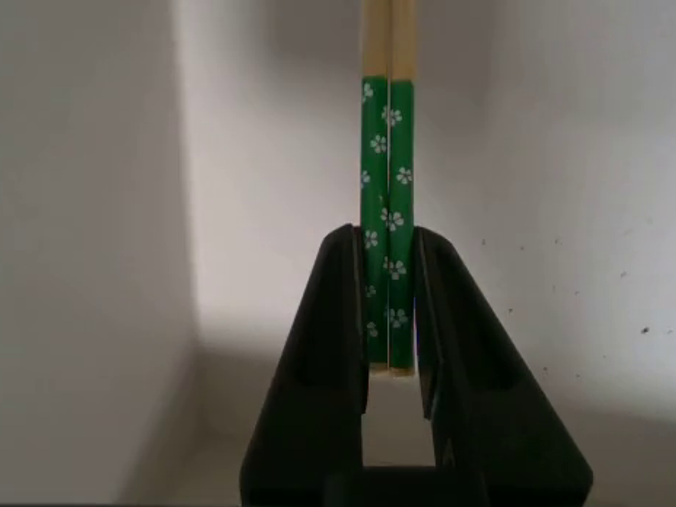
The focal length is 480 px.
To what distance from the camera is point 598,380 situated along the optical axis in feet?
0.657

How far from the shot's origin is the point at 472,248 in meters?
0.188

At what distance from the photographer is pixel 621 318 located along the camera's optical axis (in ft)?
0.609

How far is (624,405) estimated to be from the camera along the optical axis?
0.202m

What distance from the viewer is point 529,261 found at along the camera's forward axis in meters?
0.185

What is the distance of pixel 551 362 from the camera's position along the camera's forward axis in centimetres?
20.1

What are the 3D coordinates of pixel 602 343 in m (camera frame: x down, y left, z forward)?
(0.037, -0.109, 0.192)

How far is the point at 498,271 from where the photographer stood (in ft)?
0.621

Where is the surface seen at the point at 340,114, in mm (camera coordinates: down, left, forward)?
(-52, -1, 177)

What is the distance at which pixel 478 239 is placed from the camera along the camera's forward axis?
0.611 ft

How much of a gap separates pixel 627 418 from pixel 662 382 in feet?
0.077

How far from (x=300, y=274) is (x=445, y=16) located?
0.114 metres

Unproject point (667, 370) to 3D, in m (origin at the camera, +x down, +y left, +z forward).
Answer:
(0.048, -0.135, 0.190)

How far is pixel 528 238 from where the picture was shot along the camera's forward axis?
18.2 cm
